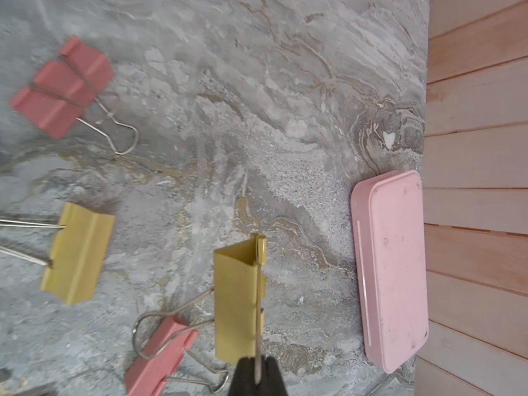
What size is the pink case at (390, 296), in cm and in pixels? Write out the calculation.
True size ≈ 20.6 cm
Edge pixels: (385, 173), (394, 371)
Size in the image = sqrt((394 - 385)^2 + (371 - 173)^2) = 198 px
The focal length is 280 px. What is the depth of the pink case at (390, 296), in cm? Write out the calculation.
Depth = focal length * true size / size in the image = 280 * 20.6 / 198 = 29.1 cm
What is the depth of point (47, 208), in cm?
16.7
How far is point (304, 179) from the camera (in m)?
0.262
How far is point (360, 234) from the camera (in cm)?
28.8
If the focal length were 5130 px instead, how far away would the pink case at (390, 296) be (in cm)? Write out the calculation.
Depth = focal length * true size / size in the image = 5130 * 20.6 / 198 = 533.7 cm
